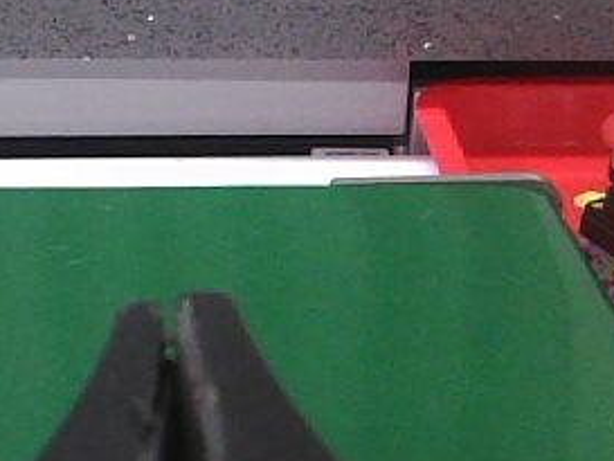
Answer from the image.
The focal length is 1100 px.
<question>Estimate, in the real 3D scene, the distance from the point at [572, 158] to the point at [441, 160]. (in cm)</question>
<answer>9.0 centimetres</answer>
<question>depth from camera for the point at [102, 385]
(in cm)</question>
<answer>9.5 centimetres</answer>
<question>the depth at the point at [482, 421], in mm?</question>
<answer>297 millimetres</answer>
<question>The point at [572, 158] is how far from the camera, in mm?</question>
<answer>558 millimetres</answer>
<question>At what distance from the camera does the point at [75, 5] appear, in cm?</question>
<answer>49.3 centimetres</answer>
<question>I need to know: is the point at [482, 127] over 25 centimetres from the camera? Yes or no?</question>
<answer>yes</answer>
